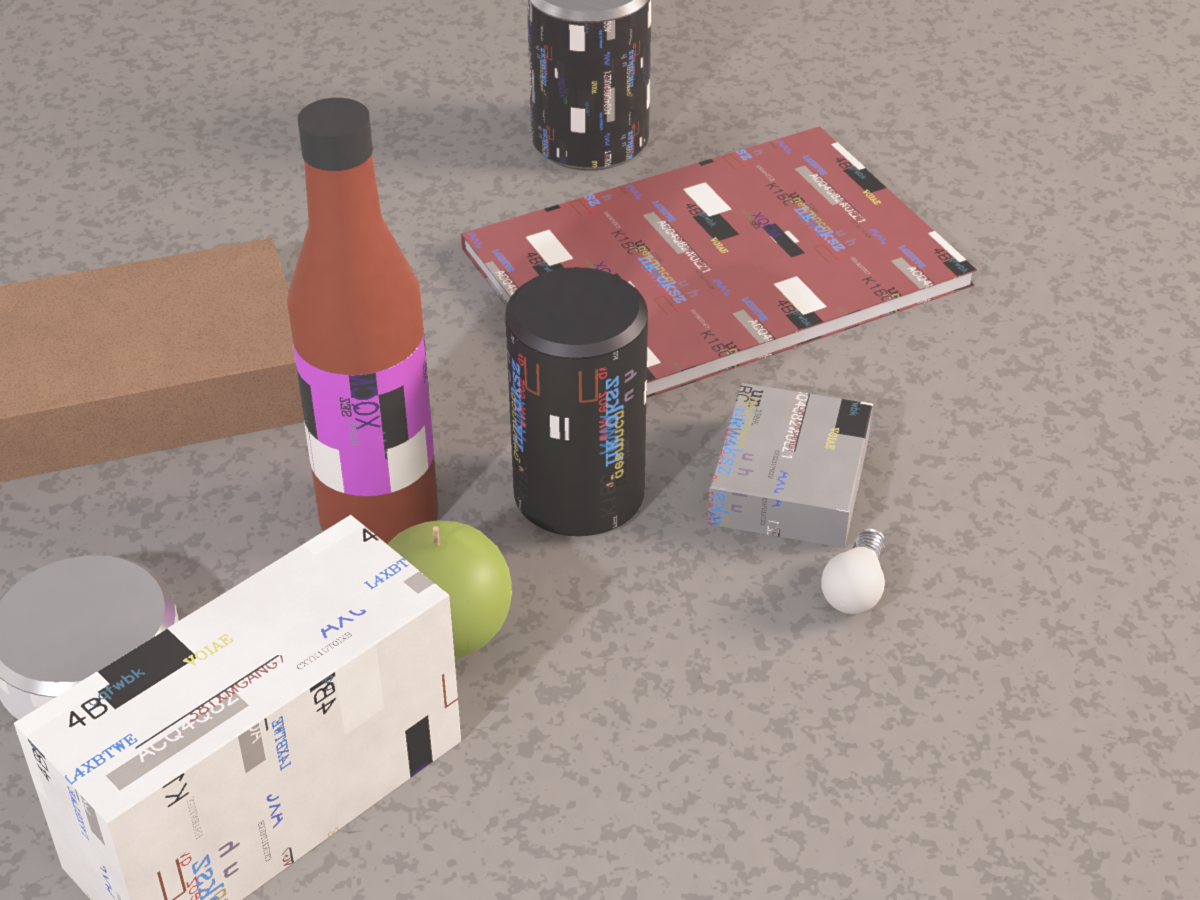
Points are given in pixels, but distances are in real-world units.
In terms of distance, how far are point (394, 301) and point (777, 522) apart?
224mm

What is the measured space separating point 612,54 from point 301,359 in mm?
349

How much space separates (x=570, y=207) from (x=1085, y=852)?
0.50 m

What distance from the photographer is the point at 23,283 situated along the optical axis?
1.01 metres

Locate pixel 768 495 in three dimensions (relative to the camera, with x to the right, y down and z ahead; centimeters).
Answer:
(8.2, 2.2, 91.3)

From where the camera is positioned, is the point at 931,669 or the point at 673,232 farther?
the point at 673,232

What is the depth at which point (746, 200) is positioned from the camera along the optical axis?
1120 mm

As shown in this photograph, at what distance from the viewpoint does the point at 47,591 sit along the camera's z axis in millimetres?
855

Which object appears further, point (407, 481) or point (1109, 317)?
point (1109, 317)

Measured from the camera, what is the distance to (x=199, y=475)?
3.159ft

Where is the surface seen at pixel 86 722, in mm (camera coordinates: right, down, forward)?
(-197, 104, 721)

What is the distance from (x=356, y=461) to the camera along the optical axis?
2.883 ft

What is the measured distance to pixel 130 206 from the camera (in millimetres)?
1137

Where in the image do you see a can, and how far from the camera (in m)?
(577, 399), 0.864 m

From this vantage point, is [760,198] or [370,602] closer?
[370,602]

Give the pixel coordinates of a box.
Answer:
[249,725]

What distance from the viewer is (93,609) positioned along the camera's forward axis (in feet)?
2.78

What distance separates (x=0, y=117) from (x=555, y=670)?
0.59 metres

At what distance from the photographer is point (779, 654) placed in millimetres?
873
